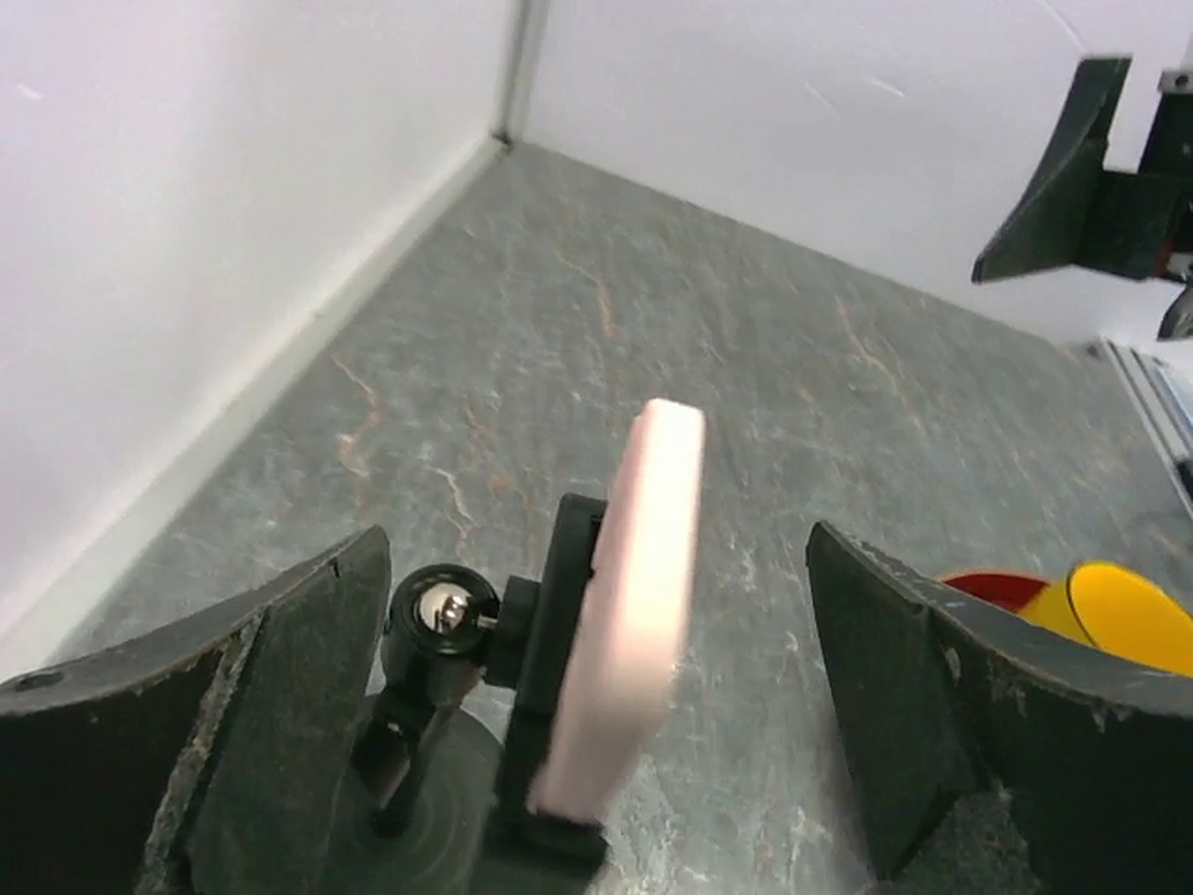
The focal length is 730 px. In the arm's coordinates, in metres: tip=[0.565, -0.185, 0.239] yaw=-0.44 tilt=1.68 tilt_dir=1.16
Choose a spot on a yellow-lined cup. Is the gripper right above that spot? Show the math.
Yellow-lined cup: at (1108, 606)
Where the gripper would land: (599, 541)
Gap right in the image ≈ 0.337 m
Gap up in the image ≈ 0.143 m, ignoring height (the point only appears below the landing spot because of the viewpoint)
Image right, in the arm's axes = (cos(yaw), sin(yaw)) = (cos(-0.44), sin(-0.44)) = (0.905, -0.426)
Image up, in the arm's axes = (-sin(yaw), cos(yaw)) = (0.426, 0.905)
Move = gap right × image right + gap up × image up = 0.337 × (0.905, -0.426) + 0.143 × (0.426, 0.905) = (0.366, -0.014) m
New position = tip + move = (0.565, -0.185) + (0.366, -0.014) = (0.931, -0.199) m
Distance to move = √(0.366² + (-0.014)²) = 0.366 m
Lined up (within 0.02 m)? 0.366 ≥ 0.02, so no
